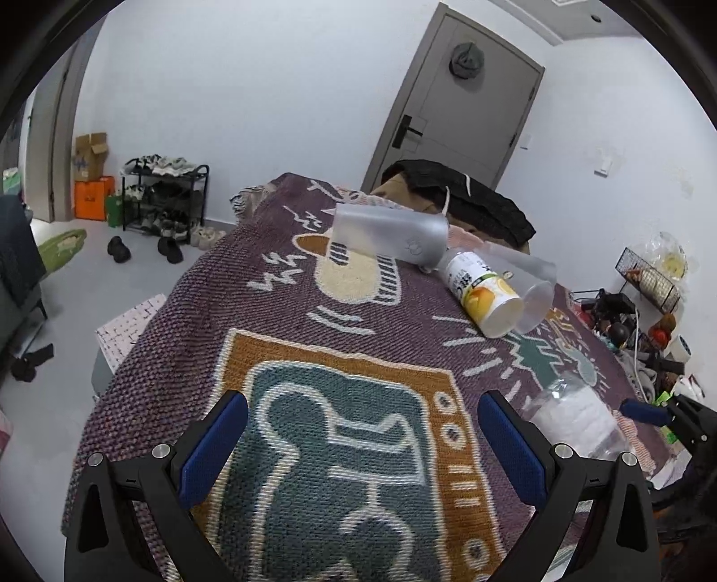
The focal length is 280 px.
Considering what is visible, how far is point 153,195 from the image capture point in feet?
4.23

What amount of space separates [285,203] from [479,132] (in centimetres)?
171.2

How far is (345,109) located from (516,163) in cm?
116.9

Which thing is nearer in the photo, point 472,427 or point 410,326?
point 472,427

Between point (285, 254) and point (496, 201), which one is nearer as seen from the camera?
point (285, 254)

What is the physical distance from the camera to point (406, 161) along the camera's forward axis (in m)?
0.70

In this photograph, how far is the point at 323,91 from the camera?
1.25 m

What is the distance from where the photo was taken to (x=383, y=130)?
1.42 m

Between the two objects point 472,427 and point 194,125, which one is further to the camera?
point 194,125

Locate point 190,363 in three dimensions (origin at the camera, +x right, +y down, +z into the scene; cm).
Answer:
(-10.2, 3.1, 14.1)

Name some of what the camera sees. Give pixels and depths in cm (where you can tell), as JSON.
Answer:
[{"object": "yellow-labelled cup", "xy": [485, 295], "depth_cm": 29.1}, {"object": "frosted tumbler", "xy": [390, 235], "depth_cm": 35.5}, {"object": "clear cup", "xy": [533, 291]}, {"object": "black coat", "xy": [466, 204], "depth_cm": 74.1}, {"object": "blanket", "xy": [287, 313], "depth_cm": 22.1}]

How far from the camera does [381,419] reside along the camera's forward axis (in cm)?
17.1

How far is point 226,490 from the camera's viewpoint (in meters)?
0.10

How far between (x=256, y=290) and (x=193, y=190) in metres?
1.68

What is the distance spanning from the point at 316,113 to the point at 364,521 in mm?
1800

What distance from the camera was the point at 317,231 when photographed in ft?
1.25

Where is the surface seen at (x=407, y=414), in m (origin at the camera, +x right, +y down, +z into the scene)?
(0.033, 0.072, 0.182)

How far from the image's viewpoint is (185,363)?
137 millimetres
